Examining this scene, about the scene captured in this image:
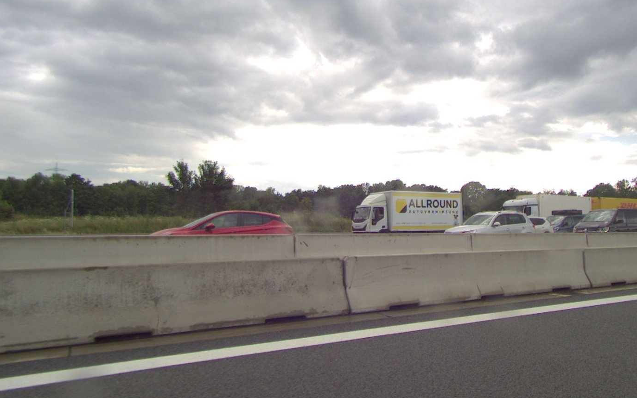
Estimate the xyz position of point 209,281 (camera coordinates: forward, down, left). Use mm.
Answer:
(5920, 1018, 1398)

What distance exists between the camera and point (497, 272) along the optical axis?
840 cm

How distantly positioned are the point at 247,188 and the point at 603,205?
4184 centimetres

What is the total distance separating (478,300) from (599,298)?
7.12ft

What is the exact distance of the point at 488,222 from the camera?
1753 cm

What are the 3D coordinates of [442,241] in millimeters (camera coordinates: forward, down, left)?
(13539, 1231, -3721)

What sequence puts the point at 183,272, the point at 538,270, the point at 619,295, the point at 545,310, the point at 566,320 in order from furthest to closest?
the point at 538,270 → the point at 619,295 → the point at 545,310 → the point at 566,320 → the point at 183,272

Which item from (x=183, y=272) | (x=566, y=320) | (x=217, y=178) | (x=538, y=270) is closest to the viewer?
(x=183, y=272)

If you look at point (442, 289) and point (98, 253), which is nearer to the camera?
point (442, 289)

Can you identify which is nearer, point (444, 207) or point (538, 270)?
point (538, 270)

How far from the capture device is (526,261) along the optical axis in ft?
28.9

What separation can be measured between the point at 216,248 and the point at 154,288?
4.77m

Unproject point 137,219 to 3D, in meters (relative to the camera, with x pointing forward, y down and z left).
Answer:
(37.28, 1.61, 14.42)

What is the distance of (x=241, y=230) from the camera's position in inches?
508

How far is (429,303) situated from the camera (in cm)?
741

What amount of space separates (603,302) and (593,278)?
229cm

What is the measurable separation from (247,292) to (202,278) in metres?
0.62

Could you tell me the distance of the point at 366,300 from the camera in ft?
22.5

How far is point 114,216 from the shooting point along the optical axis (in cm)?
3863

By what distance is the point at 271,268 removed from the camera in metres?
6.32

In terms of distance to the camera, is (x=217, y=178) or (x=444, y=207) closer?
(x=444, y=207)

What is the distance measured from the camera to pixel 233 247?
10629mm

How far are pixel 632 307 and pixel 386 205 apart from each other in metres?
23.0
